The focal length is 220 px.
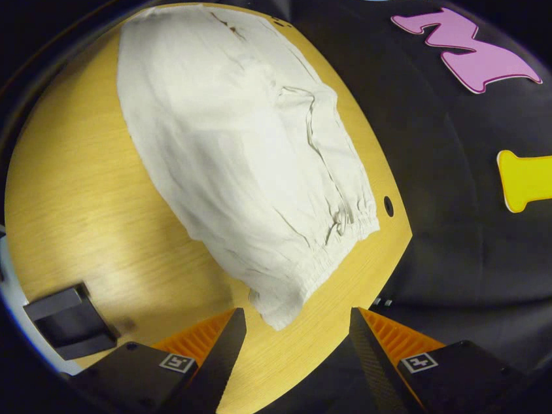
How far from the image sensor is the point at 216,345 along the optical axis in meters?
0.083

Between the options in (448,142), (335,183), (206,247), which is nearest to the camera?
(206,247)

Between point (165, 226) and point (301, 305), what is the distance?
17.0cm

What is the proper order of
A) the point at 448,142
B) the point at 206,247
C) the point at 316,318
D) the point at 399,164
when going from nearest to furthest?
the point at 206,247 → the point at 316,318 → the point at 448,142 → the point at 399,164

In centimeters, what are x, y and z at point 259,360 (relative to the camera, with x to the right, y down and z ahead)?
(-2.3, 18.4, 16.7)

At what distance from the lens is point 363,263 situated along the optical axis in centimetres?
33.8

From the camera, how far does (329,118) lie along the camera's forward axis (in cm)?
38.0

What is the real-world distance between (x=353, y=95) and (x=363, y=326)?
2.394 ft

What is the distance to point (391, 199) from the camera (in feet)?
1.694

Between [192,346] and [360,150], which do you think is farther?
[360,150]

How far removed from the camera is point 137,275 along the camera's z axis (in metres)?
0.131

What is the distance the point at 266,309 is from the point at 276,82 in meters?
0.380

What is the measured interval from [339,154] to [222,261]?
287mm

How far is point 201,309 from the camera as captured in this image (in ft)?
0.507

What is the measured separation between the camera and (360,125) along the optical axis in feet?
1.709

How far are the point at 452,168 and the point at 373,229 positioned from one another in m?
0.382

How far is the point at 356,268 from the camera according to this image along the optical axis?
0.319 meters

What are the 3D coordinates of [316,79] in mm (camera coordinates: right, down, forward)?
(84, -346, 404)

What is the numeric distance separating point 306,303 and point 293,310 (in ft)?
0.117

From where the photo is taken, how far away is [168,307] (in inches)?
5.40

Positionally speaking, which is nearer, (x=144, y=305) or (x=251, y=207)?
(x=144, y=305)

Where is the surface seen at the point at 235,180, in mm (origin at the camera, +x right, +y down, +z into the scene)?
(-41, -30, 208)

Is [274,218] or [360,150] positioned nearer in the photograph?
[274,218]
